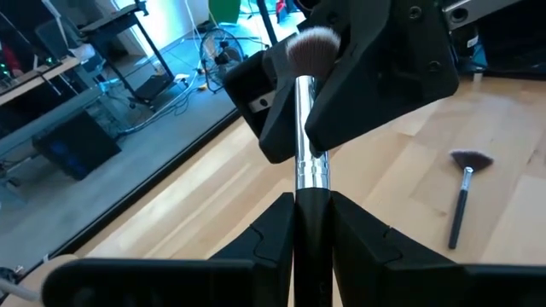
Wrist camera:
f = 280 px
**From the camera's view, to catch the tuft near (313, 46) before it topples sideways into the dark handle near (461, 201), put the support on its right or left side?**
right

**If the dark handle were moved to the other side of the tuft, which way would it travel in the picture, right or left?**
left

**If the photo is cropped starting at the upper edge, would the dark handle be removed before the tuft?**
no

